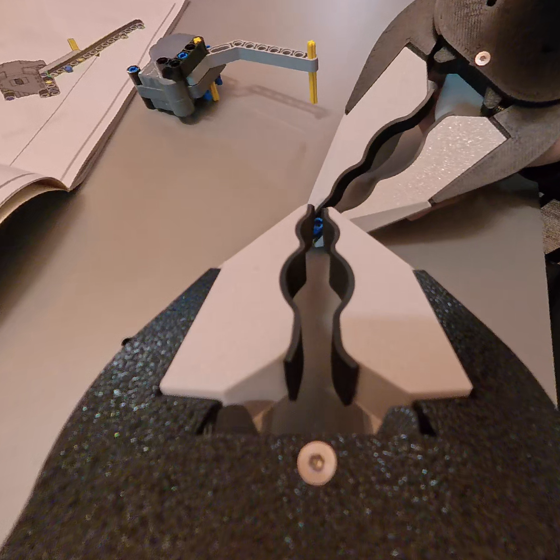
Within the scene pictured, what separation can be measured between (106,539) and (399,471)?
0.04 m

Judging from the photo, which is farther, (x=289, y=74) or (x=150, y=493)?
(x=289, y=74)

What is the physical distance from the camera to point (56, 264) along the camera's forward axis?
168 mm

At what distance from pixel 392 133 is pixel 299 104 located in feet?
0.31

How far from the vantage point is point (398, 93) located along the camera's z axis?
13.6 centimetres

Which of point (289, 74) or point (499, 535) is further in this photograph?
point (289, 74)

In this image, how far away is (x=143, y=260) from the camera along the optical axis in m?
0.17

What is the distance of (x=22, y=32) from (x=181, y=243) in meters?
0.19

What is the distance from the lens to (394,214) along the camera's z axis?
14.7 cm

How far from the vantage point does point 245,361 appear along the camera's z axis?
0.243ft

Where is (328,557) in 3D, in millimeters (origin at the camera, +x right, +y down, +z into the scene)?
(7, 35, 45)

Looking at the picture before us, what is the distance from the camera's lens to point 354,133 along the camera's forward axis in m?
0.15

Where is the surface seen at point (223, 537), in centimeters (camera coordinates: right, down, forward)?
(-0.7, 3.4, 4.8)

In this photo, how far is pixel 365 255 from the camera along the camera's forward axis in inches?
3.94

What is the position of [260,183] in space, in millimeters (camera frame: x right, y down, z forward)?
(-11, -61, 193)

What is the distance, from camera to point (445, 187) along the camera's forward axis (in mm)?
132

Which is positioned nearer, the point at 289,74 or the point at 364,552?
the point at 364,552

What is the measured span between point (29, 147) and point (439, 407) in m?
0.23

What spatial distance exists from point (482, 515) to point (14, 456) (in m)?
0.16

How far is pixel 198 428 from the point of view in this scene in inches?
2.53
